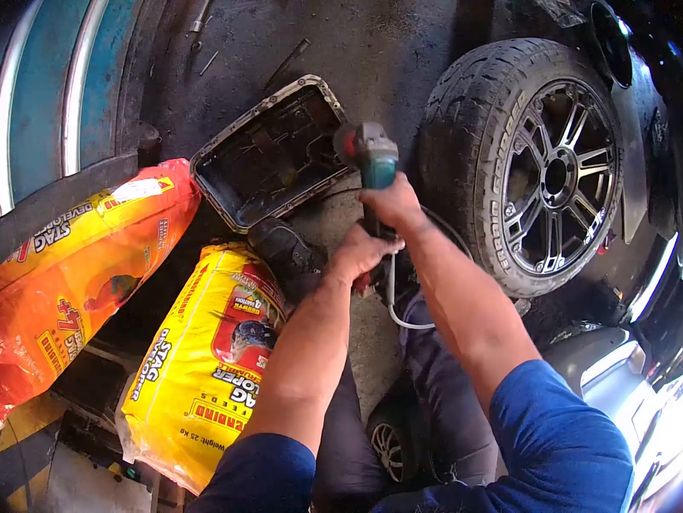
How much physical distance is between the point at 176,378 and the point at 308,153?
1.902 ft

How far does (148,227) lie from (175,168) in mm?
227

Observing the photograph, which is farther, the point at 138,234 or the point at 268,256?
the point at 268,256

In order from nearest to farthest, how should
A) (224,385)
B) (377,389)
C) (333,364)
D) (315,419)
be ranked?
(315,419) < (333,364) < (224,385) < (377,389)

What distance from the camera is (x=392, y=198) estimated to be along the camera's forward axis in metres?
0.413

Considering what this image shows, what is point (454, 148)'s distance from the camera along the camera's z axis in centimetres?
45.3

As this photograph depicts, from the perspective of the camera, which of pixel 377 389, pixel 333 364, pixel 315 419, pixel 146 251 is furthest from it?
pixel 377 389

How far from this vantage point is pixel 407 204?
0.400 metres

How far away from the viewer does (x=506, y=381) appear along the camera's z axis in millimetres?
204

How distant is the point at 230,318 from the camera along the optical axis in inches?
20.18

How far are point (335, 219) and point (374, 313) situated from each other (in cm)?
41.9

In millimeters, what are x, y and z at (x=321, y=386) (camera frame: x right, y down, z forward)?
(-24, 163, 300)

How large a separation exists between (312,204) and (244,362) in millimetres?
448

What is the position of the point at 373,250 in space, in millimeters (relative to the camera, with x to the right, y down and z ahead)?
(53, -10, 431)

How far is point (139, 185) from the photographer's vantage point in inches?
16.71

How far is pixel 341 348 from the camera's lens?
0.344 m

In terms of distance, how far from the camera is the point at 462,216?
0.490 meters

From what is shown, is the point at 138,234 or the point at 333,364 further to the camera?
the point at 138,234

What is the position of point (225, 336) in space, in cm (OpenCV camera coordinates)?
(-23.2, 15.8, 47.2)

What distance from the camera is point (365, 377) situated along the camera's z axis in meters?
1.209

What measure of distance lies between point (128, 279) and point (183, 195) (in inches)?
9.57

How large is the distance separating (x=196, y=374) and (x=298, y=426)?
0.237 meters

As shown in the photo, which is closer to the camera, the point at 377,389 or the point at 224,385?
the point at 224,385
